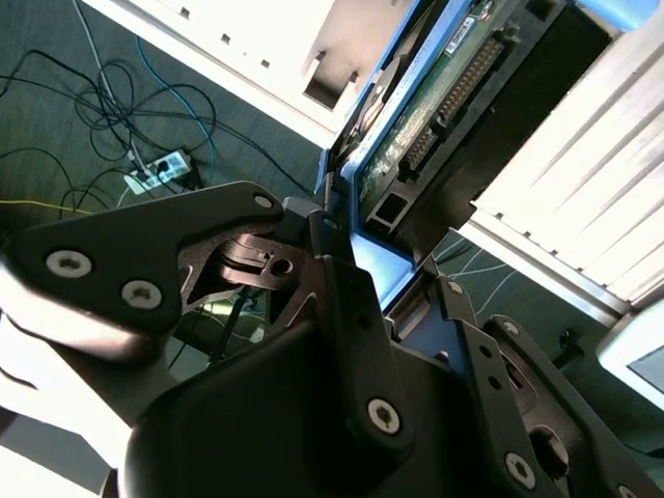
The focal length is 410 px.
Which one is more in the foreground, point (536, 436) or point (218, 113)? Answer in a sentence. Point (536, 436) and point (218, 113) differ in depth, and the closer of them is point (536, 436).
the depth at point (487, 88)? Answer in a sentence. Point (487, 88) sits 106 mm from the camera.
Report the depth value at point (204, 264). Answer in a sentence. The image puts point (204, 264) at a depth of 108 mm.
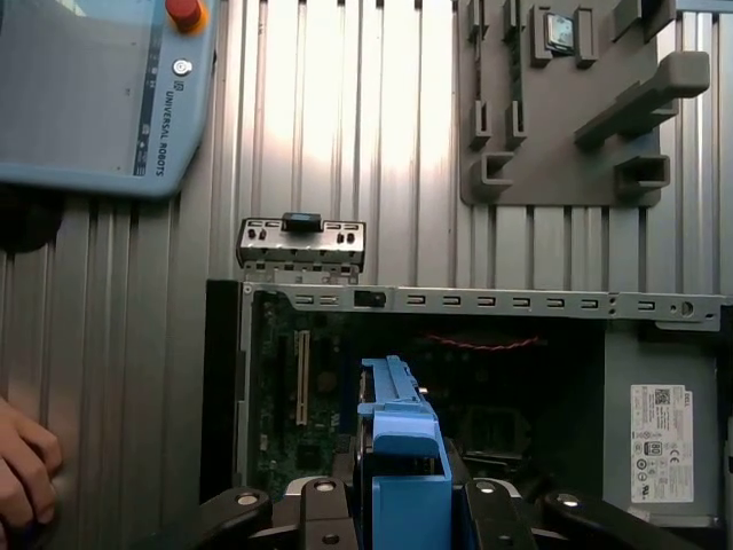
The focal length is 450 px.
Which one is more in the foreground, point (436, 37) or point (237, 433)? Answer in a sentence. Point (436, 37) and point (237, 433) differ in depth, and the closer of them is point (237, 433).
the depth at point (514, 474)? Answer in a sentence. Point (514, 474) sits 428 mm from the camera.
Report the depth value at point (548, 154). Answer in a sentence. The image puts point (548, 154) at a depth of 456 mm.
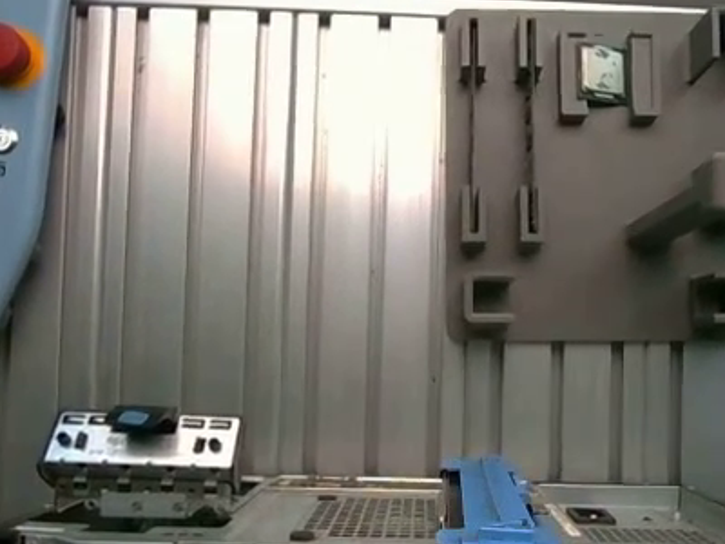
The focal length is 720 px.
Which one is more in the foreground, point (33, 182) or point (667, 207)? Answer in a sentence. Point (33, 182) and point (667, 207) differ in depth, and the closer of them is point (667, 207).
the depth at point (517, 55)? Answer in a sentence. Point (517, 55) sits 458 mm from the camera.
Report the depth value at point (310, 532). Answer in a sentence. The image puts point (310, 532) at a depth of 307 mm.
